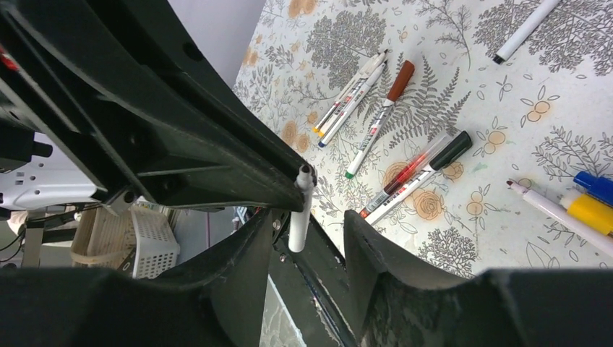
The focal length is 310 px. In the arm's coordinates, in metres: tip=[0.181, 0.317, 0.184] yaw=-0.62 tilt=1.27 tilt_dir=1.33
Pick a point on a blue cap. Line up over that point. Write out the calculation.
Blue cap: at (584, 178)
Where the gripper would land: (307, 213)
Gap right in the picture ~ 0.077 m
Gap up in the picture ~ 0.027 m
Picture right, in the arm's axes = (cos(yaw), sin(yaw)) = (cos(-0.62), sin(-0.62)) = (0.814, -0.581)
Picture up, in the arm's axes = (-sin(yaw), cos(yaw)) = (0.581, 0.814)
Move = gap right * picture right + gap up * picture up = 0.077 * (0.814, -0.581) + 0.027 * (0.581, 0.814) = (0.078, -0.023) m
Target = tip + move = (0.181, 0.317) + (0.078, -0.023) = (0.259, 0.294) m
Distance to move = sqrt(0.078**2 + (-0.023)**2) = 0.081 m
Lined up already (within 0.02 m)? 0.081 >= 0.02, so no
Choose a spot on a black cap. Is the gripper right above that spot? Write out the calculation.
Black cap: at (458, 146)
Where the gripper would land: (307, 213)
Gap right in the picture ~ -0.002 m
Gap up in the picture ~ 0.068 m
Picture right, in the arm's axes = (cos(yaw), sin(yaw)) = (cos(-0.62), sin(-0.62)) = (0.814, -0.581)
Picture up, in the arm's axes = (-sin(yaw), cos(yaw)) = (0.581, 0.814)
Move = gap right * picture right + gap up * picture up = -0.002 * (0.814, -0.581) + 0.068 * (0.581, 0.814) = (0.038, 0.057) m
Target = tip + move = (0.181, 0.317) + (0.038, 0.057) = (0.219, 0.374) m
Distance to move = sqrt(0.038**2 + 0.057**2) = 0.069 m
Lined up (within 0.02 m)? 0.069 >= 0.02, so no
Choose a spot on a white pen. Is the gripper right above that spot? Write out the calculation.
White pen: at (512, 47)
Where the gripper would land: (307, 213)
Gap right in the picture ~ 0.048 m
Gap up in the picture ~ 0.139 m
Picture right, in the arm's axes = (cos(yaw), sin(yaw)) = (cos(-0.62), sin(-0.62)) = (0.814, -0.581)
Picture up, in the arm's axes = (-sin(yaw), cos(yaw)) = (0.581, 0.814)
Move = gap right * picture right + gap up * picture up = 0.048 * (0.814, -0.581) + 0.139 * (0.581, 0.814) = (0.120, 0.085) m
Target = tip + move = (0.181, 0.317) + (0.120, 0.085) = (0.301, 0.402) m
Distance to move = sqrt(0.120**2 + 0.085**2) = 0.147 m
Lined up (within 0.02 m)? 0.147 >= 0.02, so no
